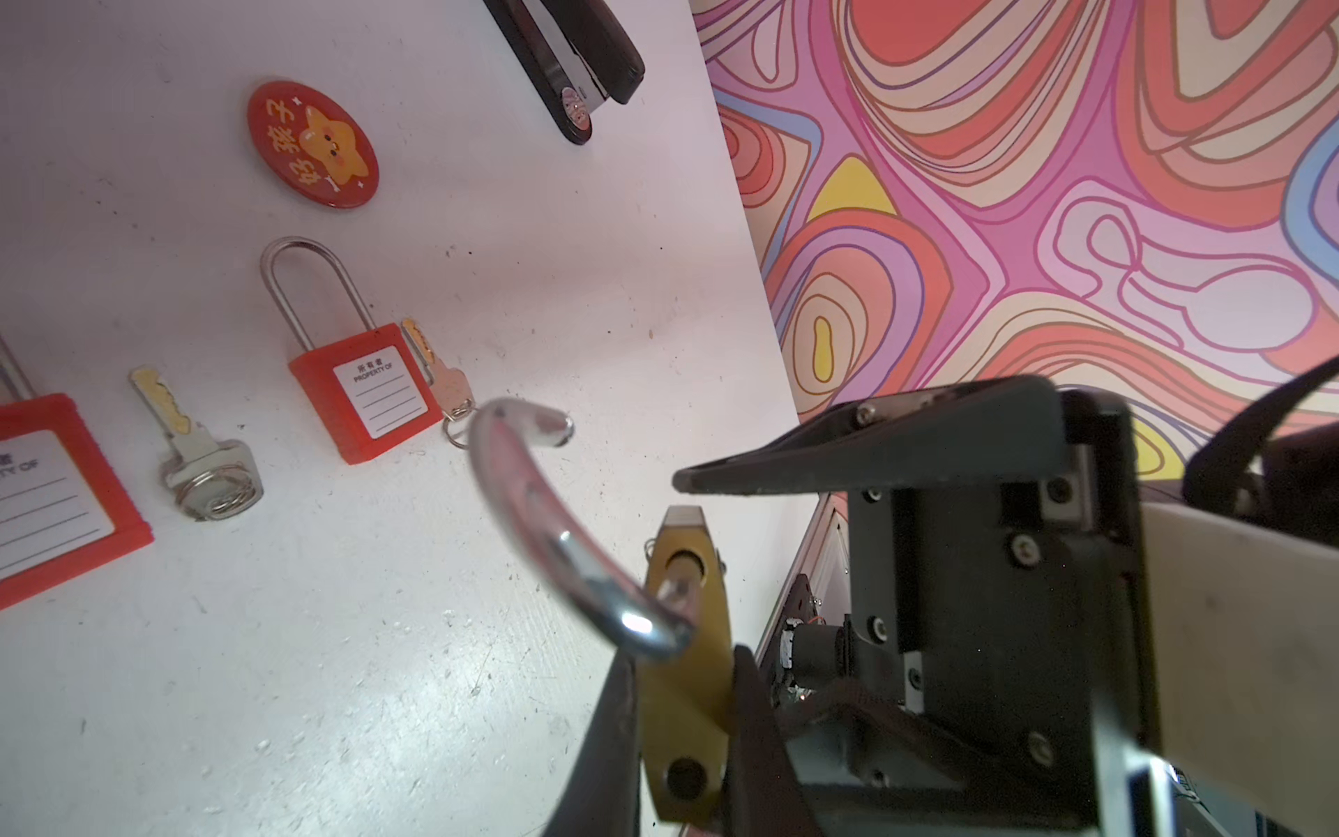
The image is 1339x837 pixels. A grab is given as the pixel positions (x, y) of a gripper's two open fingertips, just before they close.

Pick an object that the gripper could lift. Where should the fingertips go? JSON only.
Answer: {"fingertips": [[231, 395], [458, 397]]}

